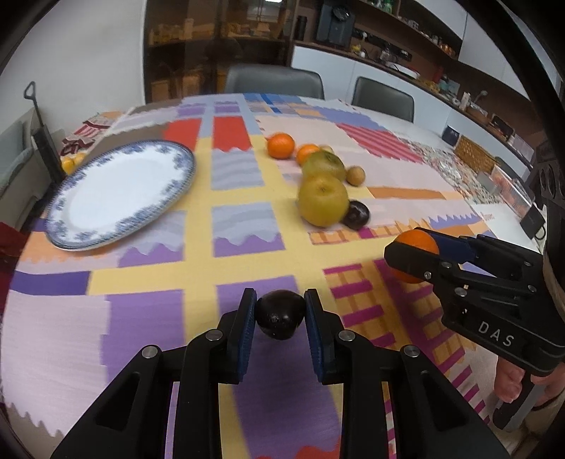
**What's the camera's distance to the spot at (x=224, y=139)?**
316 mm

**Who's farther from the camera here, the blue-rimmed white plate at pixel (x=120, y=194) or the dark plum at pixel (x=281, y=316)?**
The blue-rimmed white plate

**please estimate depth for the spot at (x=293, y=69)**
623 mm

